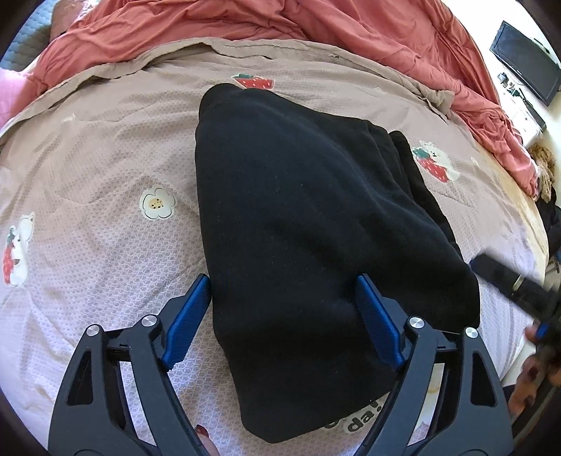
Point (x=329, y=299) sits 0.09m from the camera.
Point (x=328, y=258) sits 0.10m from the camera.
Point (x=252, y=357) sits 0.09m from the camera.
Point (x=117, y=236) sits 0.14m from the camera.
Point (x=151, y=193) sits 0.16m from the camera.
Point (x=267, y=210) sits 0.11m from the camera.
